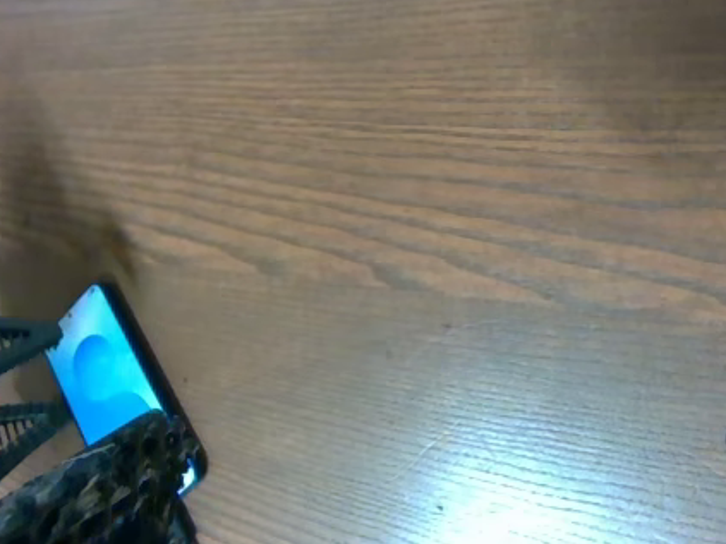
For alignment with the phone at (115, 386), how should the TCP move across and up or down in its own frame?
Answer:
left by 21.5 cm / down by 17.1 cm
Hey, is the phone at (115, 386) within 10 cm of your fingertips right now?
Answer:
no
